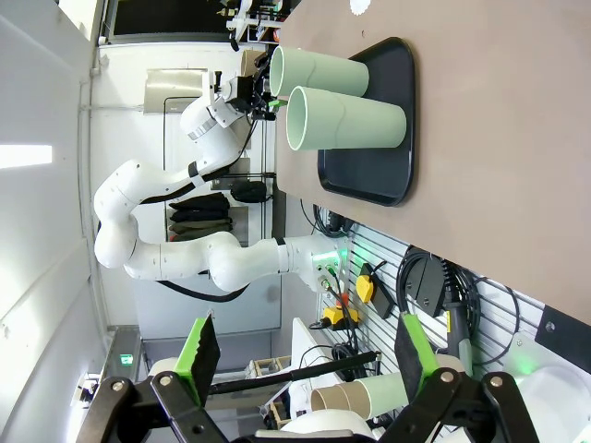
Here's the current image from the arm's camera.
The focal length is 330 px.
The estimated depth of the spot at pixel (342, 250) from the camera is 0.98 m.
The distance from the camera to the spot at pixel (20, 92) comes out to 1.87 m.
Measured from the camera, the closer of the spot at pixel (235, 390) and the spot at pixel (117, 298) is the spot at pixel (235, 390).
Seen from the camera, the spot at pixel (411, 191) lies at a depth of 0.46 m.
